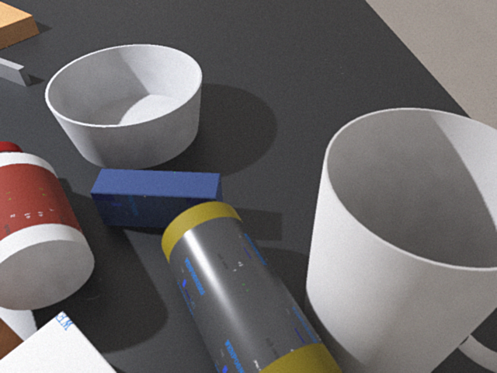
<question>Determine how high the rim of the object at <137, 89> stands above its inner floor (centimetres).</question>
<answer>roughly 5.5 centimeters</answer>
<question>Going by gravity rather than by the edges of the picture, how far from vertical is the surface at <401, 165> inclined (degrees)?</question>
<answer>roughly 1 deg</answer>
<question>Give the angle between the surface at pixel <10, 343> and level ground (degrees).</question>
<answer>roughly 90 deg</answer>
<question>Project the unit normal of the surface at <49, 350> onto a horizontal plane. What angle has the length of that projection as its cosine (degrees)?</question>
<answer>roughly 90 deg</answer>
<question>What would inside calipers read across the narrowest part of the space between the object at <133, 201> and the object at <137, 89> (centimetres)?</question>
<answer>roughly 3.2 centimeters</answer>
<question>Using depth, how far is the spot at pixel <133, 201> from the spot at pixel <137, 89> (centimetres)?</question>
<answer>roughly 19.5 centimeters</answer>
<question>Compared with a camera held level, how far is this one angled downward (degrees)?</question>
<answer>roughly 46 deg</answer>
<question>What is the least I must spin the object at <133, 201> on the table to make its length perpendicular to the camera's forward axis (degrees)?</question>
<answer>roughly 4 deg</answer>
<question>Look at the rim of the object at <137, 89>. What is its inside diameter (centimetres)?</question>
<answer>roughly 13.8 centimeters</answer>
